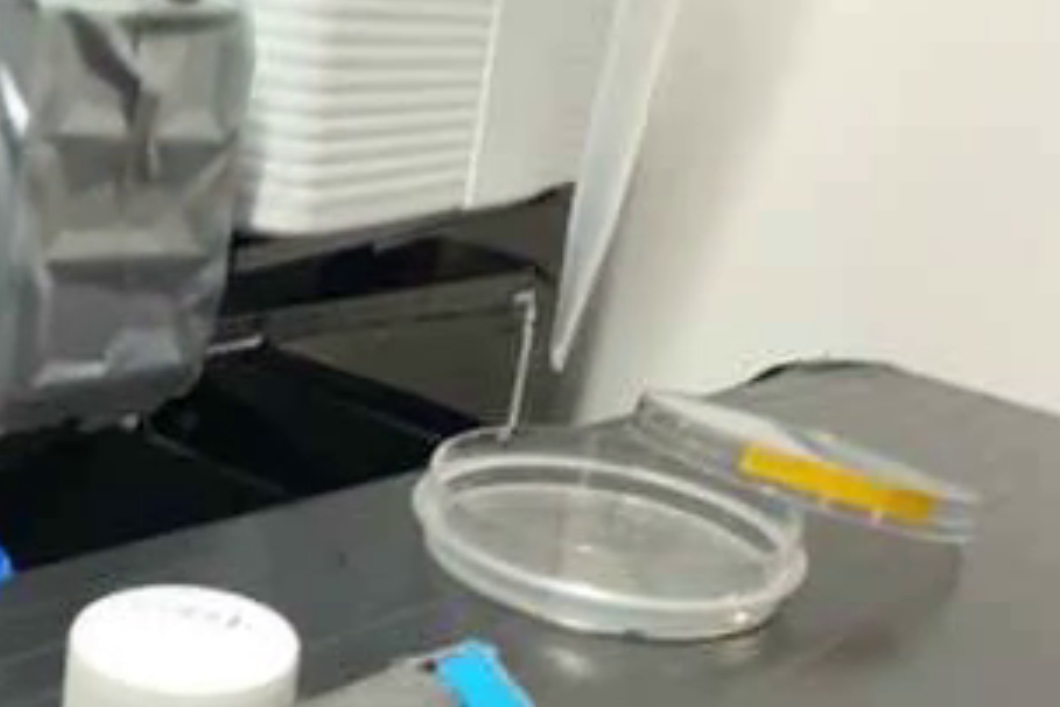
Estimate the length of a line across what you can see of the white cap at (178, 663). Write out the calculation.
Real size ~ 4.1 cm
Opposite edges: (59, 702), (292, 626)
Size in pixels = sqrt((292 - 59)**2 + (702 - 626)**2) = 245 px
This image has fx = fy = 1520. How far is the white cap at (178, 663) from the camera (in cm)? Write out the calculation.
Depth = focal length * real size / size in pixels = 1520 * 4.1 / 245 = 25.4 cm
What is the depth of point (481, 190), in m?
0.586
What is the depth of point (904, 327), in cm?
71.4
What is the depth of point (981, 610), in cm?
38.3
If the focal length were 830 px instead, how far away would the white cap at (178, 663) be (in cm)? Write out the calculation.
Depth = focal length * real size / size in pixels = 830 * 4.1 / 245 = 13.9 cm
